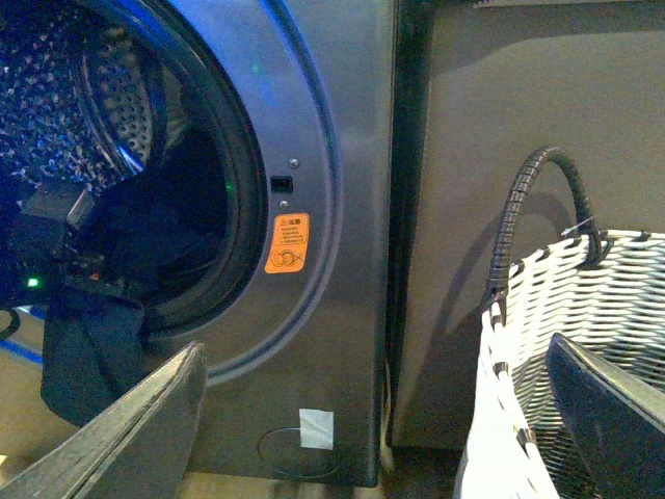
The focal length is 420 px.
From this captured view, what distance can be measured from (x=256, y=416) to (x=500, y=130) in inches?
16.32

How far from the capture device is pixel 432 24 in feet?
0.96

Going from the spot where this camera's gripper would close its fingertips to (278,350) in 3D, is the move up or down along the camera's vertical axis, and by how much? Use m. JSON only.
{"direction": "down", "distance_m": 0.080}

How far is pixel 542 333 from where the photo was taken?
0.37m

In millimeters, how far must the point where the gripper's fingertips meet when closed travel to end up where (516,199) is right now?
187

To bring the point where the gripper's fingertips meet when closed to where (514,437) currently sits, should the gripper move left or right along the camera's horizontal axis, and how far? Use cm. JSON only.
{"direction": "right", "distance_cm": 7.0}

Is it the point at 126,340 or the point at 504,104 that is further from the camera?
the point at 126,340

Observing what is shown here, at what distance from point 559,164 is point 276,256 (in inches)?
9.39

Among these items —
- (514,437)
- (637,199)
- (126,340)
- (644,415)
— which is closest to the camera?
(644,415)

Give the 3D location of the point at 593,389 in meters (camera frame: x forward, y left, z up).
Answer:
(0.081, -0.052, -0.027)

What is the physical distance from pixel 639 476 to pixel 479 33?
0.30 metres

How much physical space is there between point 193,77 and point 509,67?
0.23m

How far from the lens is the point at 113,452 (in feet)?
0.23

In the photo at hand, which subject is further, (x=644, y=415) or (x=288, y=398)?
(x=288, y=398)

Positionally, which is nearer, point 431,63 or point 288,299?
point 431,63

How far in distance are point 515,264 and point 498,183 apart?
8.5cm

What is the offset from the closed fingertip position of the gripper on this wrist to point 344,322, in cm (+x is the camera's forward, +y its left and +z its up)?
(31.3, -0.4, -4.6)

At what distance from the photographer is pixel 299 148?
326 mm

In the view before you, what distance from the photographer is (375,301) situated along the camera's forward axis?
1.314ft

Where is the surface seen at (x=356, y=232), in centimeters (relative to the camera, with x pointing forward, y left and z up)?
(36.1, -2.1, 1.9)

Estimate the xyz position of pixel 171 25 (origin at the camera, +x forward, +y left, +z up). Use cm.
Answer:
(29.2, 11.5, 16.3)

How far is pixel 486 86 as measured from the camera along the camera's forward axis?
1.006 ft

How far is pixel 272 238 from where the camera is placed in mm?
370

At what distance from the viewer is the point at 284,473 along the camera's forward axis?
0.57 metres

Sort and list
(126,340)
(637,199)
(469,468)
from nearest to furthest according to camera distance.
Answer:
(469,468) < (637,199) < (126,340)

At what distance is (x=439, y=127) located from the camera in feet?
1.07

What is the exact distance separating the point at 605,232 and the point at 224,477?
58.0 cm
